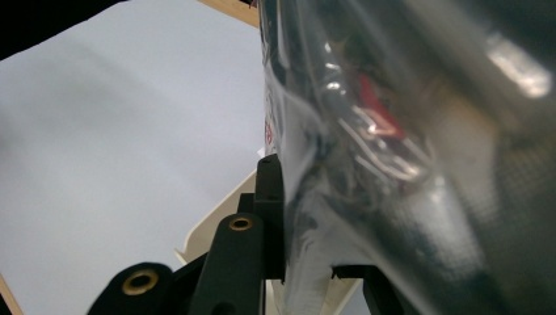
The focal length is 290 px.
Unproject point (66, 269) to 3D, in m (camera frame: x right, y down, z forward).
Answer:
(-0.232, 0.123, 0.310)

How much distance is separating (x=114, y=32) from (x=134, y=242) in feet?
1.46

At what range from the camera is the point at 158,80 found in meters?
0.47

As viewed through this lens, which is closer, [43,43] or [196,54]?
[196,54]

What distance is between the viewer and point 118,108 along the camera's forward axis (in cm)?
44.0

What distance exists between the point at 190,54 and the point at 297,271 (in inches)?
19.91

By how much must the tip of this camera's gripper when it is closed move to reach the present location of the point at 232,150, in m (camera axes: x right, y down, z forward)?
(-0.070, -0.016, 0.274)

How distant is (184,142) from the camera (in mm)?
398

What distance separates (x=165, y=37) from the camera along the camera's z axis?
0.54 metres

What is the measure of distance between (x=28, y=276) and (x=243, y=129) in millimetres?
296

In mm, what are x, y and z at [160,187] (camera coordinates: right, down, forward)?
(-148, 37, 360)

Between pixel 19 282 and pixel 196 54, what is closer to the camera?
pixel 19 282

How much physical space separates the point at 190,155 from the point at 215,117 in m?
0.07

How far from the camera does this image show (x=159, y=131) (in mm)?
410

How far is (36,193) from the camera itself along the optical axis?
36.4cm

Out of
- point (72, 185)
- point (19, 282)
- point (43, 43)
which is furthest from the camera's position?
point (43, 43)

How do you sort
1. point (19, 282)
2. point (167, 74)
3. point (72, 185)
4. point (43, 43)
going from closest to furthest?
point (19, 282)
point (72, 185)
point (167, 74)
point (43, 43)

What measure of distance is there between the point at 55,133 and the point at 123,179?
5.96 inches

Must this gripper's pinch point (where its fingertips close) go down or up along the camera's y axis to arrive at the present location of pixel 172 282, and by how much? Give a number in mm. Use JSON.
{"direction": "down", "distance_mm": 19}

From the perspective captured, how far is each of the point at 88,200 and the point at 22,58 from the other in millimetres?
370

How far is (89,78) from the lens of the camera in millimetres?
484

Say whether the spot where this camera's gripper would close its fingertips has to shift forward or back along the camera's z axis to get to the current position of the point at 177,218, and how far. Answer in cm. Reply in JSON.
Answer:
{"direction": "forward", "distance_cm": 22.4}

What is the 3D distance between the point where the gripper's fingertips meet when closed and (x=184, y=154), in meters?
0.31

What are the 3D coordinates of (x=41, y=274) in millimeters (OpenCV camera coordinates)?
(-258, 128, 309)

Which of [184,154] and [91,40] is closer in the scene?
[184,154]

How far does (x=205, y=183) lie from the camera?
360 millimetres

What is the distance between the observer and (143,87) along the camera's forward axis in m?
0.46
